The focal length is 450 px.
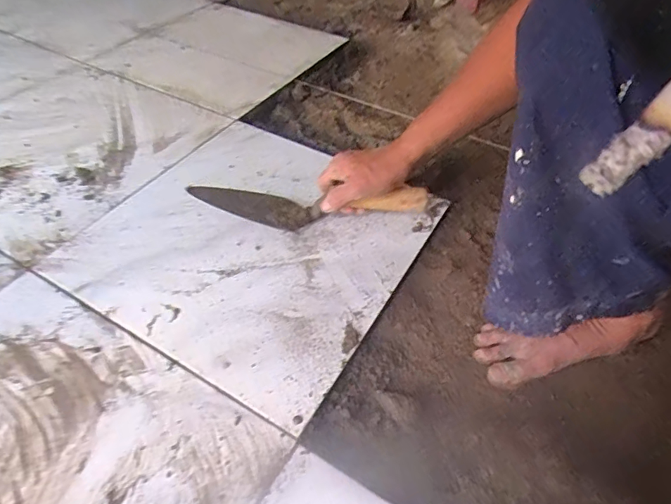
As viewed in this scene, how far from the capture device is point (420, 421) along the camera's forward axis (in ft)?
1.517

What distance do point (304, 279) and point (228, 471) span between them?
0.747ft

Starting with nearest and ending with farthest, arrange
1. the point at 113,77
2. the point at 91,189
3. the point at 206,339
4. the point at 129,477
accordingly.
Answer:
1. the point at 129,477
2. the point at 206,339
3. the point at 91,189
4. the point at 113,77

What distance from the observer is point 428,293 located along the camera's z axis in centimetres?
57.0

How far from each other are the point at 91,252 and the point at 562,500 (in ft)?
1.926

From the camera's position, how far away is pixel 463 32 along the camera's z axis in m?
1.193

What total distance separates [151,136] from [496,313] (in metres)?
0.595

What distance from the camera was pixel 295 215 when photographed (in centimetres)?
59.5

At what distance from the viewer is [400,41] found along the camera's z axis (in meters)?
1.139

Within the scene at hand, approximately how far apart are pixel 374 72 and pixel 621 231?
2.497 feet

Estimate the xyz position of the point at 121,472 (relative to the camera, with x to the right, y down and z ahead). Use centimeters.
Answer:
(-19.0, 19.5, 40.3)

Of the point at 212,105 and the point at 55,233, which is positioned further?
the point at 212,105

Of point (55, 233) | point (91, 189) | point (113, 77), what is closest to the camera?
point (55, 233)

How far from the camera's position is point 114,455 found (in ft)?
1.353

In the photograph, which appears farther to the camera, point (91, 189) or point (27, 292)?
point (91, 189)

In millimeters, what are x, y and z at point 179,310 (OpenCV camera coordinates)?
(-177, 67, 517)

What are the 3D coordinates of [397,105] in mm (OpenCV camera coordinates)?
(131, -312, 967)

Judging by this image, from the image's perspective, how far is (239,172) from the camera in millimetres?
679

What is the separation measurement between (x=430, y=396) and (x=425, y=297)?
0.418ft

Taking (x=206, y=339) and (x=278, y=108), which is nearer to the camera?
(x=206, y=339)

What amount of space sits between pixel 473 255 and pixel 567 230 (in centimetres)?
24.3

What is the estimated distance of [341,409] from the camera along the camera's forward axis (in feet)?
1.518

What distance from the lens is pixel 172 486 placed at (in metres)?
0.398
